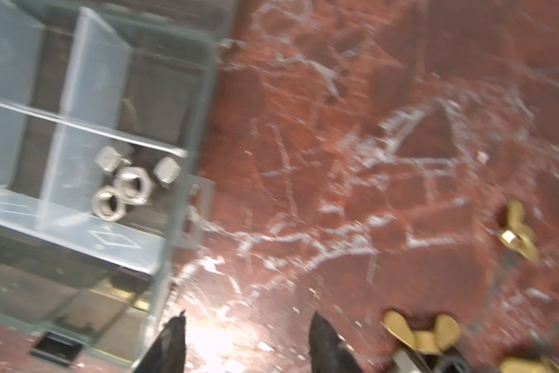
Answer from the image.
1. Compared with the brass wing nut at pixel (427, 342), which side edge of the frame is the silver nut at pixel (132, 181) closer to, right or left?
A: left
B: right
A
2. If the hand sits mid-frame, which side of it, right or left, has less room to spare because of the brass wing nut at pixel (427, 342)?
A: left
B: right
B
